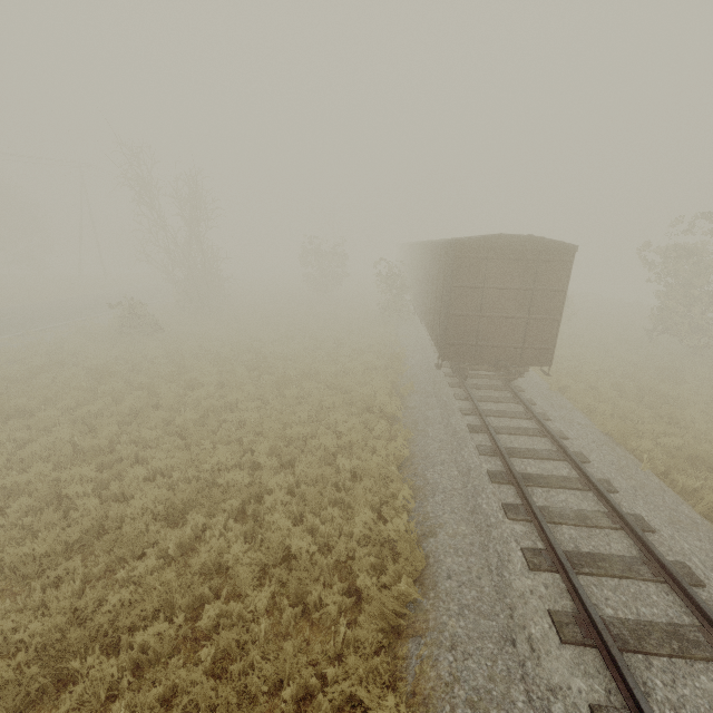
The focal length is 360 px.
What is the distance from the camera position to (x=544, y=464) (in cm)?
812

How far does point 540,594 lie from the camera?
5.05 m

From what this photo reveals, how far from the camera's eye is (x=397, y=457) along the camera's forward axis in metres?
8.67

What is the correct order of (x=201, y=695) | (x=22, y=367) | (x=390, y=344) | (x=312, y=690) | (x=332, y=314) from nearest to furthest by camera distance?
1. (x=201, y=695)
2. (x=312, y=690)
3. (x=22, y=367)
4. (x=390, y=344)
5. (x=332, y=314)

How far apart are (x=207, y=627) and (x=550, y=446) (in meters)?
8.08

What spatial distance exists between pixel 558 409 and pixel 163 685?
11.4 meters

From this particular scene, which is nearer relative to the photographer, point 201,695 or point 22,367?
point 201,695

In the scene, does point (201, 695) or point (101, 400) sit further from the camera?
point (101, 400)

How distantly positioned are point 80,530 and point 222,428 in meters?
3.97

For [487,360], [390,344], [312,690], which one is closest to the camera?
[312,690]

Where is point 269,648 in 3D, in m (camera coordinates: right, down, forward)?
(-1.15, 3.86, 4.70)

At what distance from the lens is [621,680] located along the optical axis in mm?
3992

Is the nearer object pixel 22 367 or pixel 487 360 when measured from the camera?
pixel 487 360

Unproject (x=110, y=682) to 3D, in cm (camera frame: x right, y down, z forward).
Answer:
(-292, 388, 424)

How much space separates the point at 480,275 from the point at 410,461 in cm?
586

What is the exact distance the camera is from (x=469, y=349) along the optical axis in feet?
37.0

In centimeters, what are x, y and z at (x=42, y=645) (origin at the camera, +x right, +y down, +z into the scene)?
(-413, 380, 469)

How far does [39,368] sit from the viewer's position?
12969mm

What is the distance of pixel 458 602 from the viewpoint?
5059 mm

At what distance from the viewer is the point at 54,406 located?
35.9 feet

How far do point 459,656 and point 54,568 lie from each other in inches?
251

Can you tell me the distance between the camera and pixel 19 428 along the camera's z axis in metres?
9.75
